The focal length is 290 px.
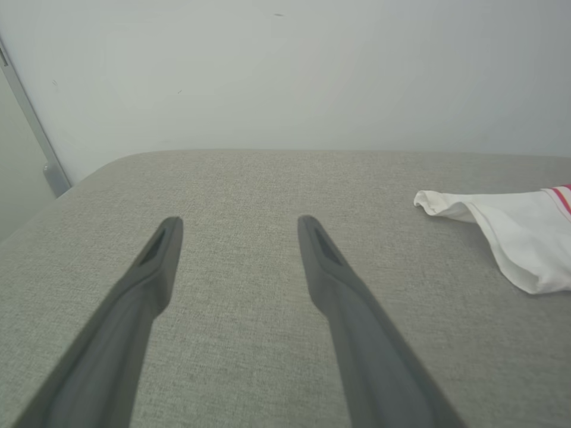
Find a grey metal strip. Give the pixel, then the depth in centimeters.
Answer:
(26,107), 59.6 centimeters

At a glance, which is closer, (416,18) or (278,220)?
(278,220)

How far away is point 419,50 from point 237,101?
32.7cm

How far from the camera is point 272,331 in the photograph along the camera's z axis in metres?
0.185

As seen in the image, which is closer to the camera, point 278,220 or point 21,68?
point 278,220

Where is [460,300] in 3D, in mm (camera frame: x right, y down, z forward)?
(112, 56, 201)

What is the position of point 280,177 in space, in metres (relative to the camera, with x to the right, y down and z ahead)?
(-0.007, -0.043, 0.346)

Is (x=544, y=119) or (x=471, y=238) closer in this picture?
(x=471, y=238)

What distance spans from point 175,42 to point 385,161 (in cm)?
43.5

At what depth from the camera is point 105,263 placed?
0.769ft

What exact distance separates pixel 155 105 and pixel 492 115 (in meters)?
0.643

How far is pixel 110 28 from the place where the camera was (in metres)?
0.501

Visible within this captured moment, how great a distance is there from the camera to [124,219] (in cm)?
28.5

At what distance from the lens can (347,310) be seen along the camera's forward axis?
0.237ft

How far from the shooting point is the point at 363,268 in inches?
8.80

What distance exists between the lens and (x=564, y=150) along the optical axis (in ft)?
1.846

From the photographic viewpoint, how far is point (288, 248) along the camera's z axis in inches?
9.49

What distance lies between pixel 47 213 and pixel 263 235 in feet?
0.900
